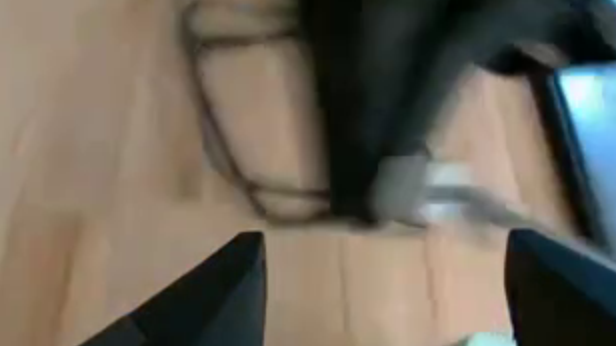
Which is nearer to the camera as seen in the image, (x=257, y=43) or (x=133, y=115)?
(x=133, y=115)

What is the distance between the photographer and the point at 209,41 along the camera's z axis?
0.41 m

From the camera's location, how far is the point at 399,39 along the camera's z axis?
0.538 feet

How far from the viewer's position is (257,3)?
453 mm

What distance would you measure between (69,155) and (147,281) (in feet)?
0.24

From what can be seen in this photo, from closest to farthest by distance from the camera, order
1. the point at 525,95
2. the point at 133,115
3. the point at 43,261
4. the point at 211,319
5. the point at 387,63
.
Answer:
the point at 211,319 → the point at 387,63 → the point at 43,261 → the point at 133,115 → the point at 525,95

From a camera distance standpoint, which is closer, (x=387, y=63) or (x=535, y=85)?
(x=387, y=63)

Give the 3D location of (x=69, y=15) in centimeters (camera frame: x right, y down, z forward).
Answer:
(-13.3, -8.8, 36.2)

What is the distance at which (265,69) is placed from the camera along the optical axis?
1.384ft

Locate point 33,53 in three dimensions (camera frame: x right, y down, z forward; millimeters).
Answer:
(-142, -62, 337)

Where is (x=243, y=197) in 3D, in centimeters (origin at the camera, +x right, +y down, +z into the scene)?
(-3.6, 1.3, 36.2)

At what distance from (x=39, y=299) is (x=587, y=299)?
0.825ft

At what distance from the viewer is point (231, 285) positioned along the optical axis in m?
0.08

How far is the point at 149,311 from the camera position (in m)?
0.08

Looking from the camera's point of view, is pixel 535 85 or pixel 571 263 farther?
pixel 535 85

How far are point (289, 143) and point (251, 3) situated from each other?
114 millimetres

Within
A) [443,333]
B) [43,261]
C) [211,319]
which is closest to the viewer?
[211,319]

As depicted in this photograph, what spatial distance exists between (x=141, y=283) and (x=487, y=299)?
229 mm

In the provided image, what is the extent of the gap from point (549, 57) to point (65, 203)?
0.22 meters

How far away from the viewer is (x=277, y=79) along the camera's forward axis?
16.66 inches

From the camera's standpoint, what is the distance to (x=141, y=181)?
33.3 centimetres

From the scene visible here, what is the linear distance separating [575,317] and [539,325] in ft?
0.04

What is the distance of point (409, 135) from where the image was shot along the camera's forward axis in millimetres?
170
